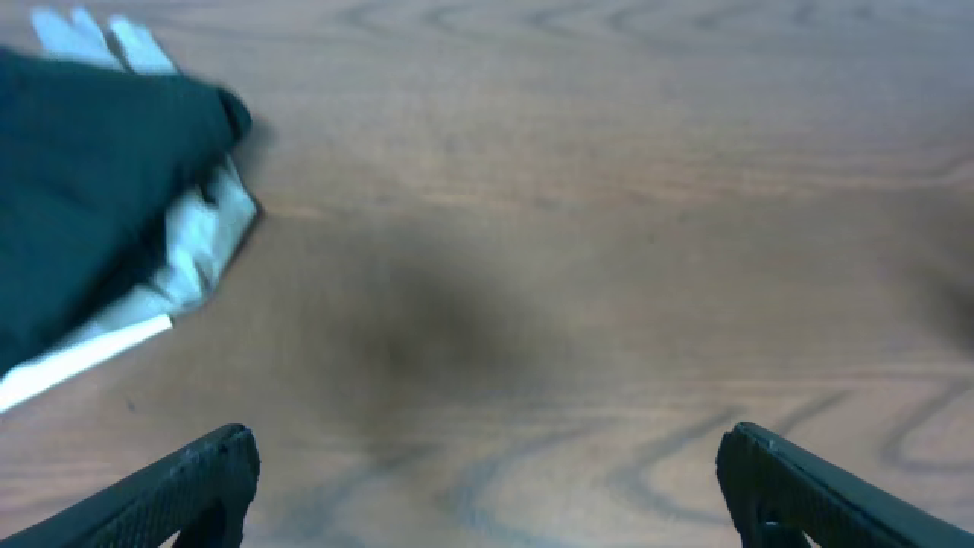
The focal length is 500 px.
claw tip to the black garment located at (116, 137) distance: 30 centimeters
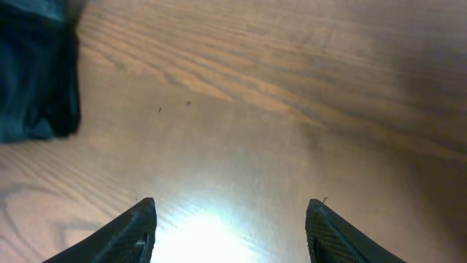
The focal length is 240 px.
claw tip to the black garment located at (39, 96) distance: 34 centimeters
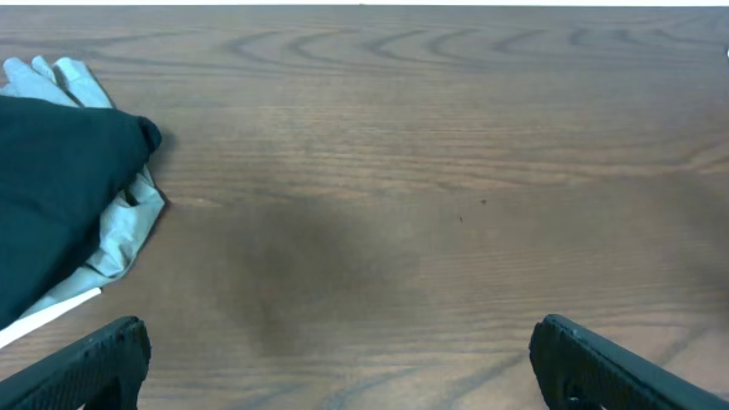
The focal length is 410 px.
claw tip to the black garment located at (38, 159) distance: 33 centimeters
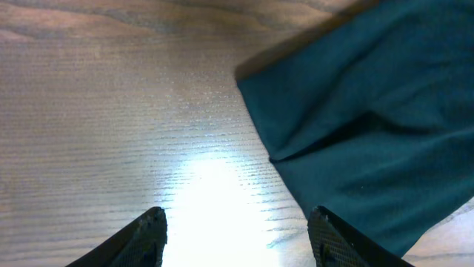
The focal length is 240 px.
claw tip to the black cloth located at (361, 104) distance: 17 centimeters
